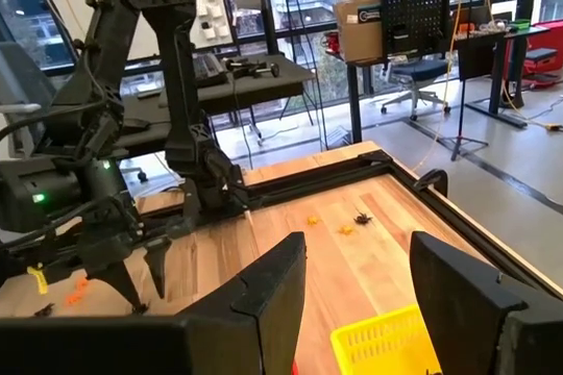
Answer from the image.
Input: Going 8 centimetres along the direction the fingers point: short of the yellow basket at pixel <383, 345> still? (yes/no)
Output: Yes
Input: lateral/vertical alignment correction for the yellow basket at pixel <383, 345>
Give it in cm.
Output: Move 4.6 centimetres to the right and 23.5 centimetres down.
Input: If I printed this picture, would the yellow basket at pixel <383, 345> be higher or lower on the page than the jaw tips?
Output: The yellow basket at pixel <383, 345> is lower in the picture.
